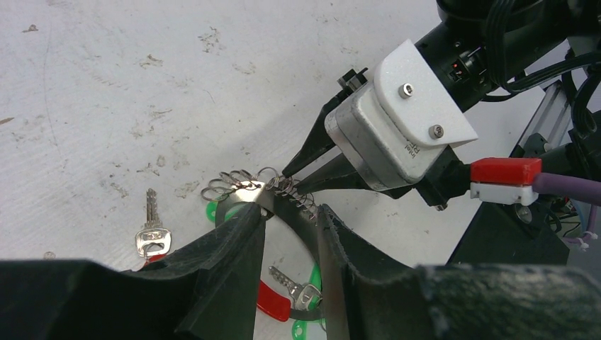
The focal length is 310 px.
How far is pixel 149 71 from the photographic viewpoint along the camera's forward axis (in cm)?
28.7

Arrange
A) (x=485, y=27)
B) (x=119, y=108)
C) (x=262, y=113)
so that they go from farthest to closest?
1. (x=262, y=113)
2. (x=119, y=108)
3. (x=485, y=27)

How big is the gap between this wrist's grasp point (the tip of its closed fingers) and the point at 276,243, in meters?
0.128

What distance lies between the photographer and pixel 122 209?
0.766 feet

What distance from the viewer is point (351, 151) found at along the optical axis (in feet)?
0.415

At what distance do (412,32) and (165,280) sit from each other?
1.785 feet

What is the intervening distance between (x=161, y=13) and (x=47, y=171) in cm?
19.5

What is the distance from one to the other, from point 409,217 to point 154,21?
33.9 cm

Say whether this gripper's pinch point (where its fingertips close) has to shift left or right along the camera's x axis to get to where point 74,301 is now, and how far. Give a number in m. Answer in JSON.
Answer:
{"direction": "left", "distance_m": 0.019}

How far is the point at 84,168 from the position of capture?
0.770 feet

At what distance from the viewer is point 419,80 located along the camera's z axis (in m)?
0.120

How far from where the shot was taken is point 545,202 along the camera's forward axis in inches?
17.11

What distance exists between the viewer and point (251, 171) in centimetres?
28.7

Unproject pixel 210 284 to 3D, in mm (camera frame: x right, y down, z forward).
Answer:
(-19, 24, 67)

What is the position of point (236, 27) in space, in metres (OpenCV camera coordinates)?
(-0.072, -0.167, 0.350)

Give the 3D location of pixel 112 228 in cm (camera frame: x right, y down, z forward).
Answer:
(-13.8, 4.1, 22.6)

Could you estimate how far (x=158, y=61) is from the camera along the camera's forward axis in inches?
11.61

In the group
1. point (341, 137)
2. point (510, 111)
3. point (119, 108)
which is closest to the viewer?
point (341, 137)

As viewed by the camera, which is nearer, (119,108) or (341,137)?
(341,137)

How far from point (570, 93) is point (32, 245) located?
0.851 m

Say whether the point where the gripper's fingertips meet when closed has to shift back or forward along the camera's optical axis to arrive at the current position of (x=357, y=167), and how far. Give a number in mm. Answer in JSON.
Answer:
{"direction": "back", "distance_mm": 19}

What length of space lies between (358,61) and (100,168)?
325 millimetres

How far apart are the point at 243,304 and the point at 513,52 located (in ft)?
0.640

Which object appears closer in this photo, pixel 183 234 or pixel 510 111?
pixel 183 234

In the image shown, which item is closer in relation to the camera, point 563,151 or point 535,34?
point 535,34

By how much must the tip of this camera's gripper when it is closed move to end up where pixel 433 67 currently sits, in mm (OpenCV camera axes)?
(86, -81, 34)

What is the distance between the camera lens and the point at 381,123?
11.3 centimetres
